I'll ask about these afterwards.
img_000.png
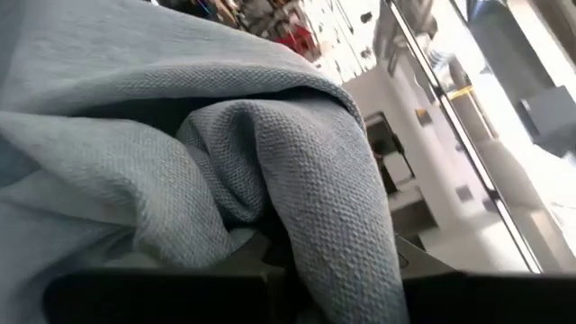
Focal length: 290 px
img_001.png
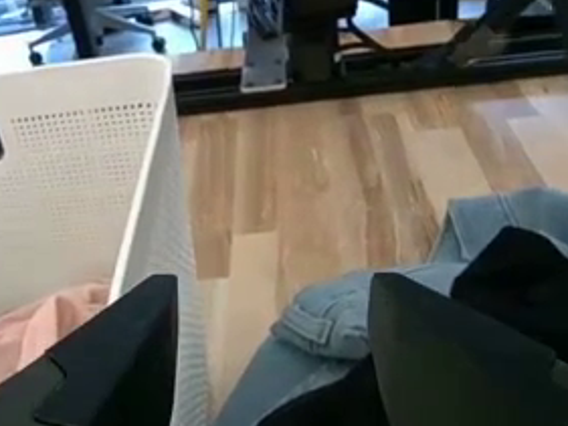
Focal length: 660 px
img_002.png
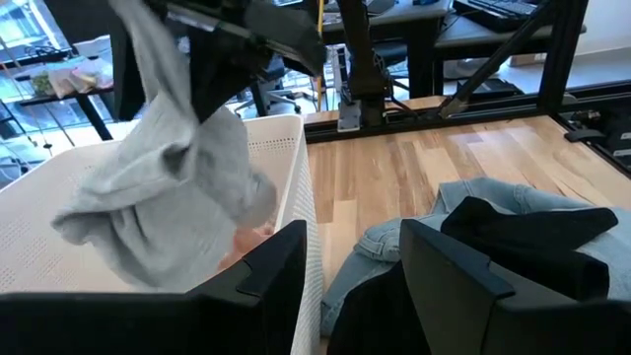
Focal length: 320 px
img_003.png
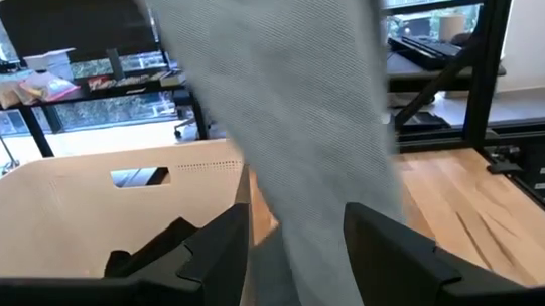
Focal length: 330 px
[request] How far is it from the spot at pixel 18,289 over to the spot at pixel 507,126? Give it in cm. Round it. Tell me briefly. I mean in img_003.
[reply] Close to 94 cm.
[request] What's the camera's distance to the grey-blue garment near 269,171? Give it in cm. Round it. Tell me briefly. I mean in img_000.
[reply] 8 cm or so.
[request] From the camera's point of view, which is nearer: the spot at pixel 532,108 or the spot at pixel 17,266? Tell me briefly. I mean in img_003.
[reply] Closer: the spot at pixel 17,266
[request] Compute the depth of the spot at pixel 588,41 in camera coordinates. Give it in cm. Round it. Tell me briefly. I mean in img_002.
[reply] Estimated at 276 cm.
